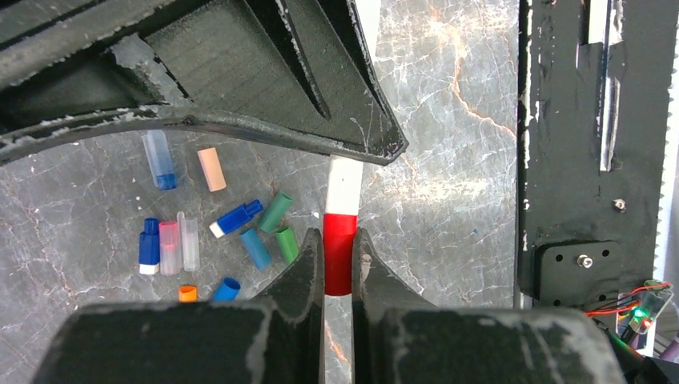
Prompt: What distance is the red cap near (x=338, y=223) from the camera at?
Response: 127 millimeters

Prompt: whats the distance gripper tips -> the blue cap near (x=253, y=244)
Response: 127 millimeters

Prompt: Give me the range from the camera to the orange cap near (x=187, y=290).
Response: 265 millimeters

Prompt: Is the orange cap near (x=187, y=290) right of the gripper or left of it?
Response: left

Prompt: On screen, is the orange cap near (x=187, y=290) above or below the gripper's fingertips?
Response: below

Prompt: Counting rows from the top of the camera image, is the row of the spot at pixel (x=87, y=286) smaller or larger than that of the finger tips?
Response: larger

